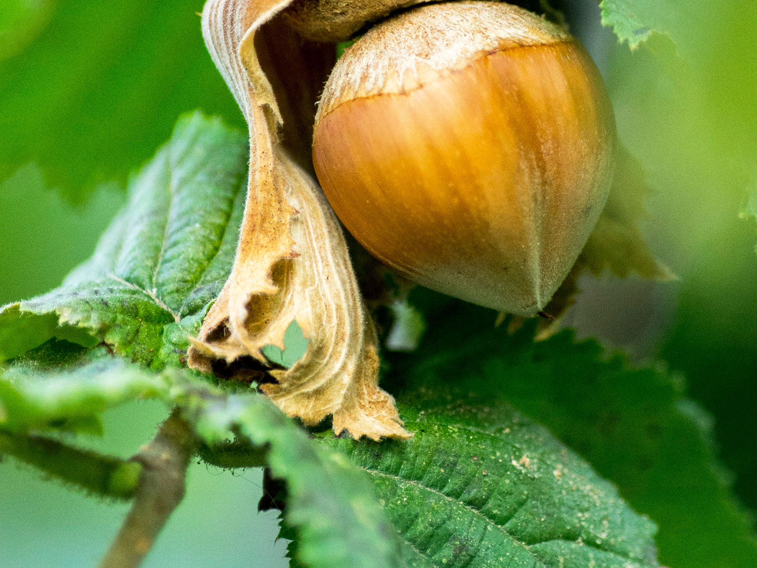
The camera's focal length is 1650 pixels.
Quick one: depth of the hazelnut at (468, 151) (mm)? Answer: 93
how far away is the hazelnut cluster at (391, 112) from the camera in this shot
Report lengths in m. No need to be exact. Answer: 0.09
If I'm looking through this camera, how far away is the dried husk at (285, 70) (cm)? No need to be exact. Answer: 10
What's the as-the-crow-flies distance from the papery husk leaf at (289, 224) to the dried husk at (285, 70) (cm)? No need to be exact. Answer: 1
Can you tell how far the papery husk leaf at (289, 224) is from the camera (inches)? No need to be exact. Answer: 4
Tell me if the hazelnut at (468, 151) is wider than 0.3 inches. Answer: yes
